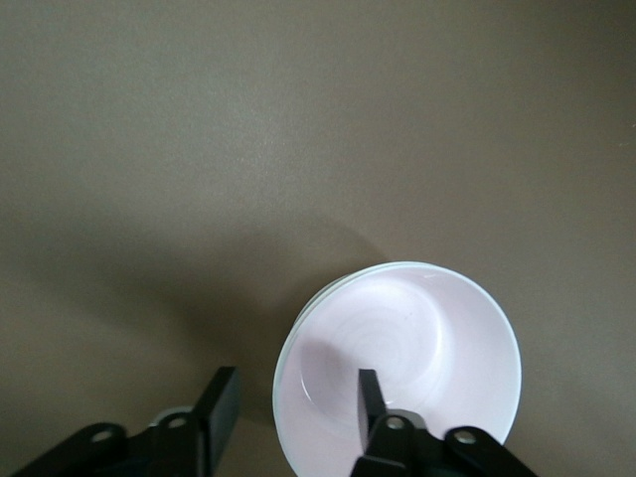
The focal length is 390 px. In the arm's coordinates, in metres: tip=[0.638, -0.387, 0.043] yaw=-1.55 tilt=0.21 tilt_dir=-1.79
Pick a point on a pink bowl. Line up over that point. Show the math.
Pink bowl: pixel (427, 348)
Going straight down, the gripper lands at: (286, 350)
Gap right in the image ≈ 0.078 m
Gap up in the image ≈ -0.005 m
Image right, in the arm's axes = (cos(yaw), sin(yaw)) = (cos(-1.55), sin(-1.55)) = (0.021, -1.000)
Image up, in the arm's axes = (-sin(yaw), cos(yaw)) = (1.000, 0.021)
Move = gap right * image right + gap up * image up = 0.078 * (0.021, -1.000) + (-0.005) * (1.000, 0.021) = (-0.003, -0.078) m
Goal = tip + move = (0.638, -0.387) + (-0.003, -0.078) = (0.635, -0.465) m
Distance to move = sqrt((-0.003)^2 + (-0.078)^2) = 0.078 m
Already lined up (within 0.02 m)? 0.078 >= 0.02, so no
